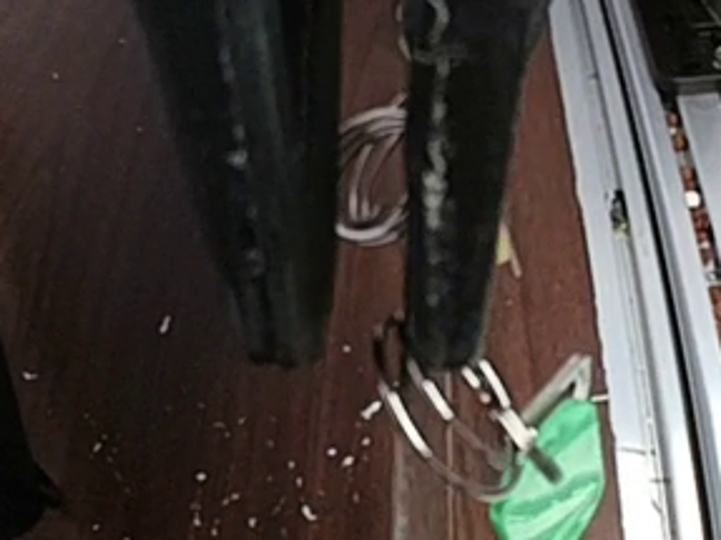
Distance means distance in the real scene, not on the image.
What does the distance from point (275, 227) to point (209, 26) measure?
19mm

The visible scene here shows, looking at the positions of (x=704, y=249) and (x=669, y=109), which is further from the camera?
(x=669, y=109)

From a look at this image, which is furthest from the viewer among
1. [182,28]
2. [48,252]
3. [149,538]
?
[48,252]

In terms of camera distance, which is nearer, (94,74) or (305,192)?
(305,192)

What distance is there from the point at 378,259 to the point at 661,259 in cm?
11.9

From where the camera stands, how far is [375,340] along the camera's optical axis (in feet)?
1.101

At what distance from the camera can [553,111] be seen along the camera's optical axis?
0.391 meters

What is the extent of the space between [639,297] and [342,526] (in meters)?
0.145

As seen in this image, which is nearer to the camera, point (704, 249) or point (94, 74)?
point (704, 249)

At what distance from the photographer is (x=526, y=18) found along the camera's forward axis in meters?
0.063

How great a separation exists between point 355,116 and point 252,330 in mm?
337

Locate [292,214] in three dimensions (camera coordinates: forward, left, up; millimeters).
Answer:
(79, 6, 5)

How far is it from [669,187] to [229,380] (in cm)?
20.4

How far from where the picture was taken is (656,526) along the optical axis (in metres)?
0.268

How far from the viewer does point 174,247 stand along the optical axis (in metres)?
0.387

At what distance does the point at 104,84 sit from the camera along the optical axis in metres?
0.476

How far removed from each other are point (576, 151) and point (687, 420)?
0.461 ft

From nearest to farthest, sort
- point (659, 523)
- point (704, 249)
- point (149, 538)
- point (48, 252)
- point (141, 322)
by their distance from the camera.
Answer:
1. point (659, 523)
2. point (149, 538)
3. point (704, 249)
4. point (141, 322)
5. point (48, 252)

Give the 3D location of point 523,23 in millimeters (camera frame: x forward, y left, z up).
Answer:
(64, -13, 19)

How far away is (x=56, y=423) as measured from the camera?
0.343 m

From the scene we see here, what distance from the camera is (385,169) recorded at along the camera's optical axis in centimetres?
38.8

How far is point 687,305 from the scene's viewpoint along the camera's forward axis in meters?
0.316

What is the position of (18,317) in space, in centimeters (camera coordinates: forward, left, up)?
(38.2, 16.3, -2.4)
